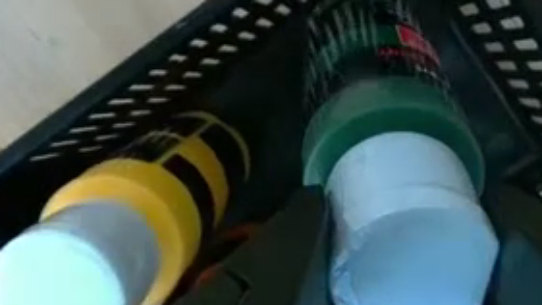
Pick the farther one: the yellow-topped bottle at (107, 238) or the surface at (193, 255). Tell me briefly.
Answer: Farther: the surface at (193, 255)
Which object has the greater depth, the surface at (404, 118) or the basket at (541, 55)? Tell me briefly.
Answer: The basket at (541, 55) is more distant.
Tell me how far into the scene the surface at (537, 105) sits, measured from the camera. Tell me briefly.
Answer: The surface at (537, 105) sits about 18 centimetres away.
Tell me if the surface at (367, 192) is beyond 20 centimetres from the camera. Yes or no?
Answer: No.
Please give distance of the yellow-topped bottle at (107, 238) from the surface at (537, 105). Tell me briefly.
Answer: 13 centimetres or so.
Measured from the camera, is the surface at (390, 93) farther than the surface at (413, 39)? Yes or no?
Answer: No.
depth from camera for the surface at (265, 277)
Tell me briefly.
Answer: Roughly 7 centimetres.
